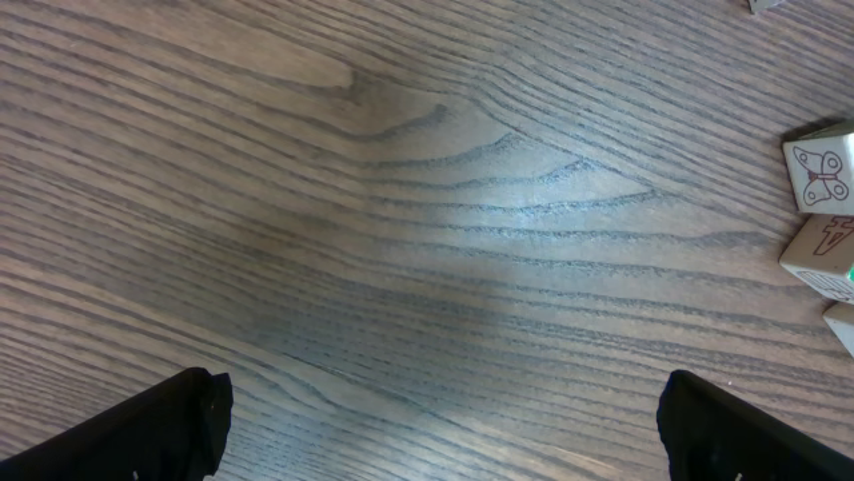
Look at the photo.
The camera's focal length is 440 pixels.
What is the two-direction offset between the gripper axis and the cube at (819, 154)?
right 149 millimetres, up 31 millimetres
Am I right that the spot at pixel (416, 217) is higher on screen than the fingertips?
yes
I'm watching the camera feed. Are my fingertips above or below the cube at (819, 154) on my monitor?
below
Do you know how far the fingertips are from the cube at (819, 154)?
176 millimetres
